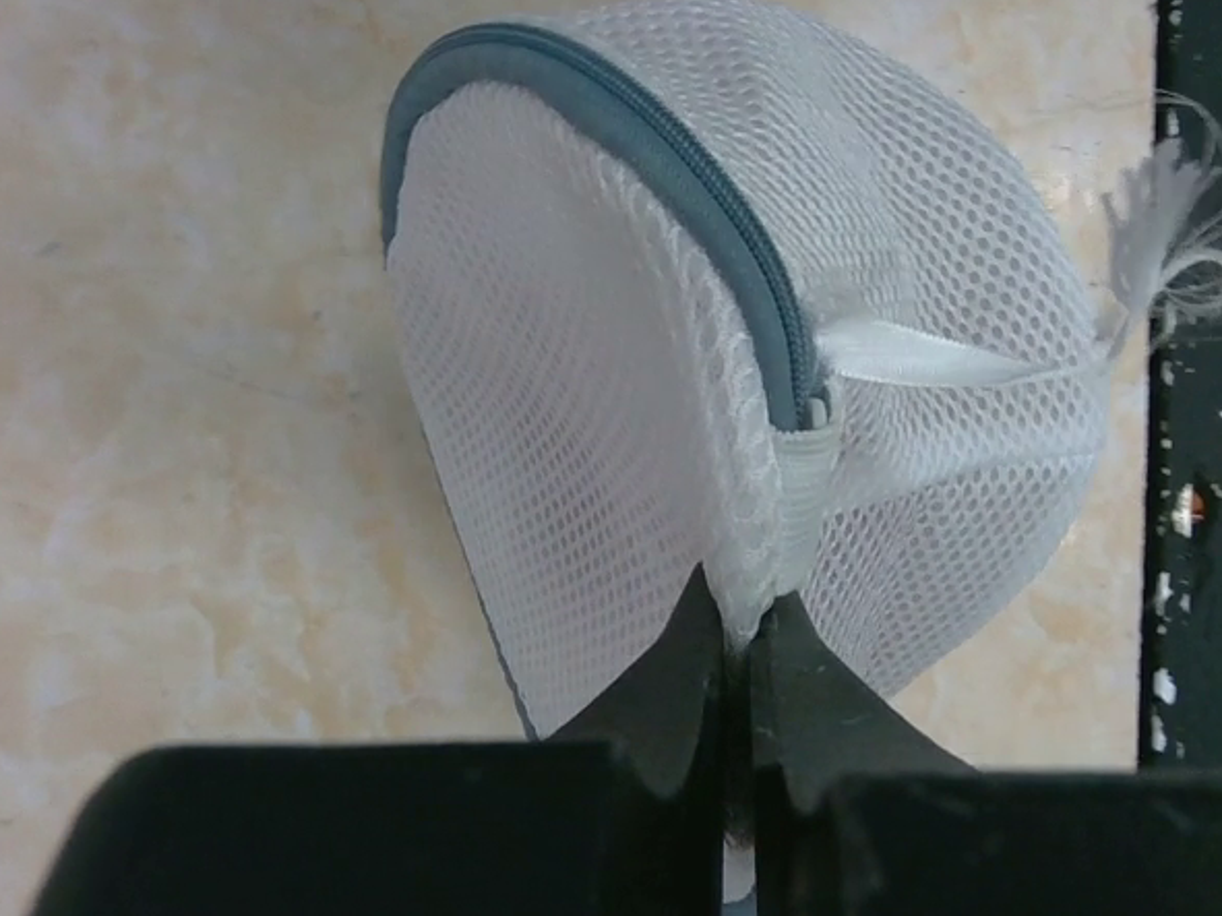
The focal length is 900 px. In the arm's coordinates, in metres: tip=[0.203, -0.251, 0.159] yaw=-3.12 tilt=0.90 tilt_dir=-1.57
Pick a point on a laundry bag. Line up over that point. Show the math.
Laundry bag: at (764, 338)
Spot straight below the gripper: (731, 546)
Error right in the picture ≈ 0.002 m
Error up in the picture ≈ 0.034 m
Picture right, in the arm's axes = (cos(yaw), sin(yaw)) = (cos(-3.12), sin(-3.12)) = (-1.000, -0.022)
Picture up, in the arm's axes = (-sin(yaw), cos(yaw)) = (0.022, -1.000)
Move = error right * picture right + error up * picture up = 0.002 * (-1.000, -0.022) + 0.034 * (0.022, -1.000) = (-0.001, -0.034) m
New position = tip + move = (0.203, -0.251) + (-0.001, -0.034) = (0.202, -0.285) m
Length of the move = sqrt((-0.001)^2 + (-0.034)^2) = 0.034 m
Lined up to begin with (within 0.02 m)? 0.034 >= 0.02, so no
